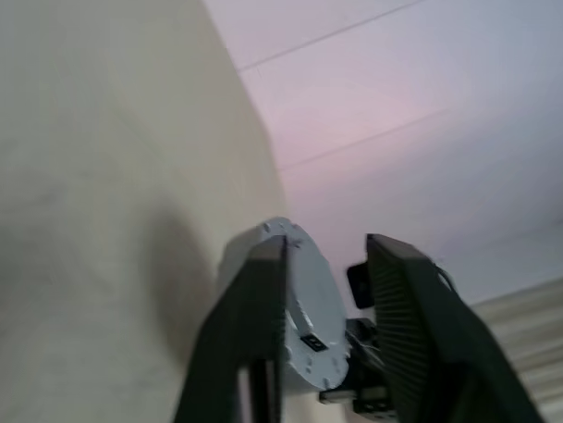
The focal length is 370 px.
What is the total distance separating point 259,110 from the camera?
798 millimetres

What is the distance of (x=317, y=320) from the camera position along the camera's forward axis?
6.93 inches

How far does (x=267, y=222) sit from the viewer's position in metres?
0.191

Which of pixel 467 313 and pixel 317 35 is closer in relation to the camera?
pixel 467 313

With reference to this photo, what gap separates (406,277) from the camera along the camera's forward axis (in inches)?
2.88

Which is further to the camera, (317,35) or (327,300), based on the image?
(317,35)

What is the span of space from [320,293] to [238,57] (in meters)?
0.636

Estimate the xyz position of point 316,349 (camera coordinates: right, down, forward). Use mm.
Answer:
(17, 66, 173)

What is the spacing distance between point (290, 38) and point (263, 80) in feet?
0.317

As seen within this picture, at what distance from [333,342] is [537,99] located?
97.8cm

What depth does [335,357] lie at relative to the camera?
0.186m

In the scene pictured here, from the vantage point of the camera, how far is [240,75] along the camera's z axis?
2.411ft

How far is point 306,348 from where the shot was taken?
0.167 meters

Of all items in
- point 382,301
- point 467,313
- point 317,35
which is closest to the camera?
point 467,313

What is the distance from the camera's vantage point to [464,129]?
0.905m

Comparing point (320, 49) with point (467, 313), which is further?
point (320, 49)

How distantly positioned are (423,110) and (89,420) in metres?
0.895

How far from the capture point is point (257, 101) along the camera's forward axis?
30.75 inches

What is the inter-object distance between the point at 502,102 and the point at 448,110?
0.447 ft

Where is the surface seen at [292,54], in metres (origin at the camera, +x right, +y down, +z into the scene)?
(0.022, -0.313, 0.717)

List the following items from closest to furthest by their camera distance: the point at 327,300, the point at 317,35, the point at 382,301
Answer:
the point at 382,301, the point at 327,300, the point at 317,35

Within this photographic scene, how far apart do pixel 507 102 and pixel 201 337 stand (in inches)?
40.26

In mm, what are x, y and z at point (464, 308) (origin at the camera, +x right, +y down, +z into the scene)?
(35, 19, 68)
